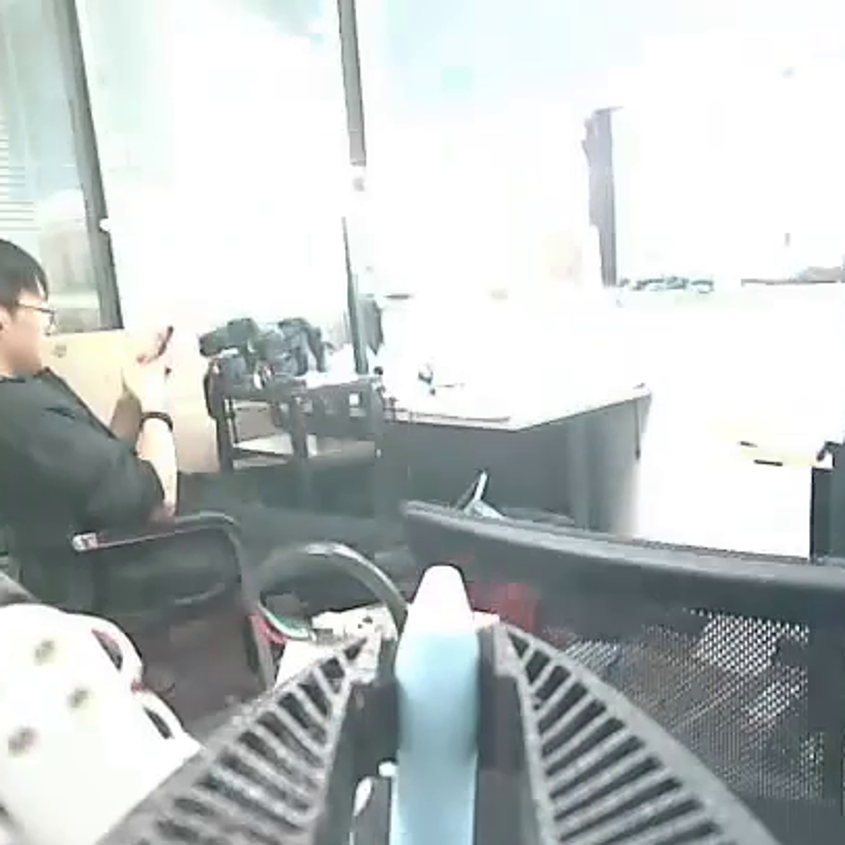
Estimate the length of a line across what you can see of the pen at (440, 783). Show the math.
Actual span: about 1.1 cm
Endpoints: (393, 782), (475, 785)
Span in the image = sqrt((475 - 393)^2 + (785 - 782)^2) = 82 px
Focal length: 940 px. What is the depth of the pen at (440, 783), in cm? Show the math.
Depth = focal length * actual span / span in the image = 940 * 1.1 / 82 = 12.6 cm
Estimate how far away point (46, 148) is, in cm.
319.3
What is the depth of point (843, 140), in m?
2.527
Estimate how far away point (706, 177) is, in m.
2.902
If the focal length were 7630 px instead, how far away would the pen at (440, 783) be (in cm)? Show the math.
Depth = focal length * actual span / span in the image = 7630 * 1.1 / 82 = 102.4 cm
